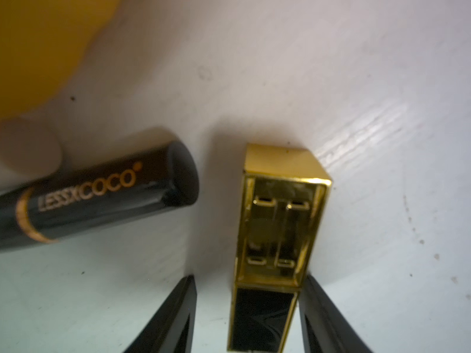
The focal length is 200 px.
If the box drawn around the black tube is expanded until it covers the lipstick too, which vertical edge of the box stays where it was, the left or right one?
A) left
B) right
A)
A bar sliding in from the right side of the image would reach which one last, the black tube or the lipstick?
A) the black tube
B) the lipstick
A)
